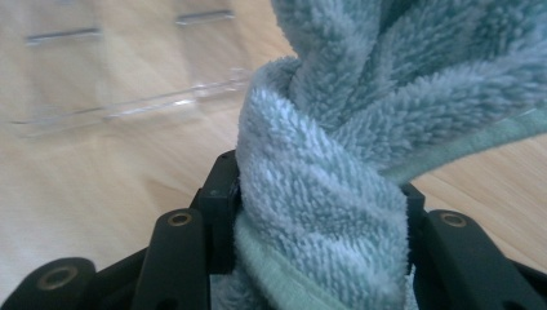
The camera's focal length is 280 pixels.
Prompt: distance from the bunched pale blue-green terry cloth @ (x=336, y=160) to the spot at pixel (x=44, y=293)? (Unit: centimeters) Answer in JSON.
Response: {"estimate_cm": 6.3}

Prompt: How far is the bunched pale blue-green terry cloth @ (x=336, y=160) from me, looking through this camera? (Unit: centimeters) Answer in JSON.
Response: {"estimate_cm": 6.4}

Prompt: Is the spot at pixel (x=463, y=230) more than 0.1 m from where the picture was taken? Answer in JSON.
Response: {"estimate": false}

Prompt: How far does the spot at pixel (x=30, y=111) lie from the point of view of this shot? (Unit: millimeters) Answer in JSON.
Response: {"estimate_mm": 176}

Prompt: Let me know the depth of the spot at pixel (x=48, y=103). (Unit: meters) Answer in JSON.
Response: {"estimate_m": 0.179}

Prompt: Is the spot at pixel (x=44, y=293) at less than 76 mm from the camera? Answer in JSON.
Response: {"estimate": true}

